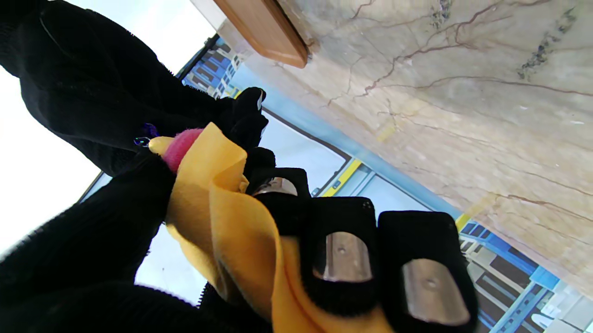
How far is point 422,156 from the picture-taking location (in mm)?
338

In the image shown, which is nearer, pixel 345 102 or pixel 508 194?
pixel 508 194

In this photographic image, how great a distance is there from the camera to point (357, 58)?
262 millimetres

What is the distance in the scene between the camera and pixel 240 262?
75 mm

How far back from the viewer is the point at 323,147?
0.604 meters

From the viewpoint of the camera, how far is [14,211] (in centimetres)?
103.3

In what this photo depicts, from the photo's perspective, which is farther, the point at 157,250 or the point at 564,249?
the point at 157,250

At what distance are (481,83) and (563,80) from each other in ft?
0.147

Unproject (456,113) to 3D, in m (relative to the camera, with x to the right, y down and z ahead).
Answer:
(0.138, -0.052, 0.210)

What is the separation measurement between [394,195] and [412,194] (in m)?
0.030

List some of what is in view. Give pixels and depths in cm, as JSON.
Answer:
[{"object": "yellow cloth", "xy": [217, 203], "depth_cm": 7.9}]

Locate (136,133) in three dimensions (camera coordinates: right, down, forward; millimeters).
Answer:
(-72, -20, 119)

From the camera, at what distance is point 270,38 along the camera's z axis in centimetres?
38.4

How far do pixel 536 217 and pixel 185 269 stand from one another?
65.5 cm

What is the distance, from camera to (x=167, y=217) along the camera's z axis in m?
0.084

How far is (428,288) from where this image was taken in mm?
62

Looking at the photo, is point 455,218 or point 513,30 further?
point 455,218

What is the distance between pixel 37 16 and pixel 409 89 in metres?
0.263
